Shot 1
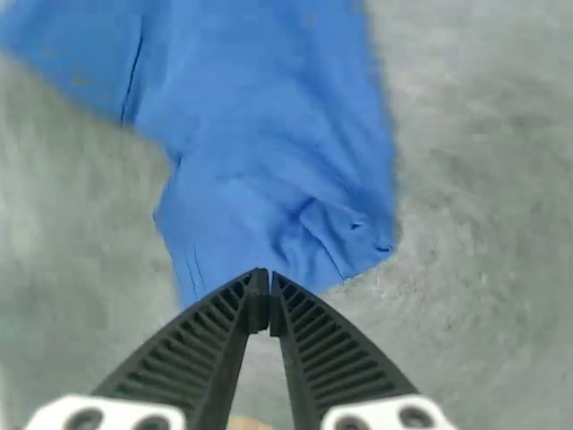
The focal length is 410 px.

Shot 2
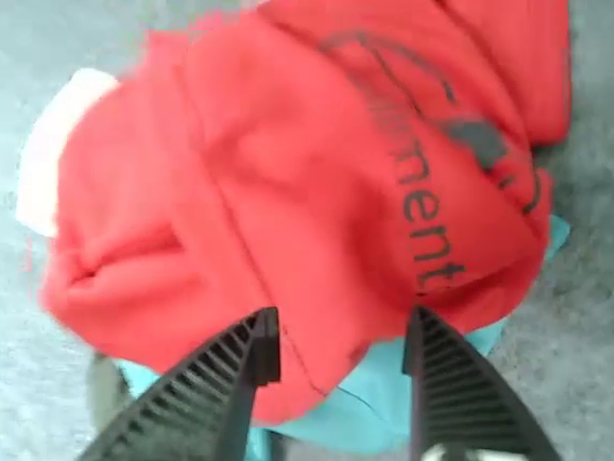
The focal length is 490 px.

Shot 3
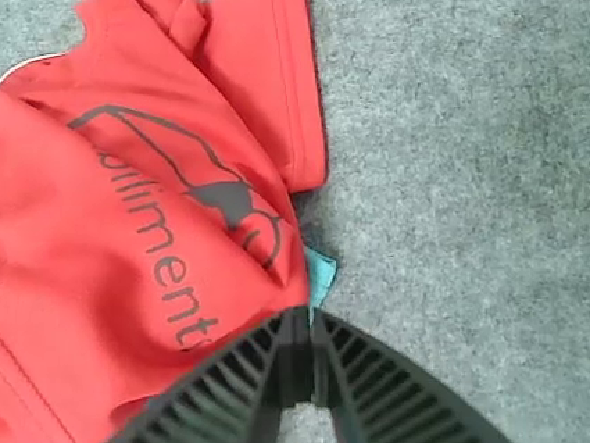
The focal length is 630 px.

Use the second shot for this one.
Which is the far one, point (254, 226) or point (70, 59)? point (70, 59)
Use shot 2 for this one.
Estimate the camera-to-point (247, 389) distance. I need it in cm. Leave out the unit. 11.0
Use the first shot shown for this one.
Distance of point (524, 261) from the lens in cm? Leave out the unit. 26.0
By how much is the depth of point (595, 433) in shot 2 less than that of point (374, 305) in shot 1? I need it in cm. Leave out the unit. 6.4
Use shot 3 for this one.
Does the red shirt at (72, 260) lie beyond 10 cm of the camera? yep
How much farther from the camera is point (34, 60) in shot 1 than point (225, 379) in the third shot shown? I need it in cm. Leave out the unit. 13.1
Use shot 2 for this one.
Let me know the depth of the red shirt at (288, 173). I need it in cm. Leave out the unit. 16.8
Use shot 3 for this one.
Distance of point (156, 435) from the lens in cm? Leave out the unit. 9.4
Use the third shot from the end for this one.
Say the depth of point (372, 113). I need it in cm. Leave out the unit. 24.5
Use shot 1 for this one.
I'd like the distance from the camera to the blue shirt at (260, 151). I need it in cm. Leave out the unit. 24.5
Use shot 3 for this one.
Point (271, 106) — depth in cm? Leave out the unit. 27.2
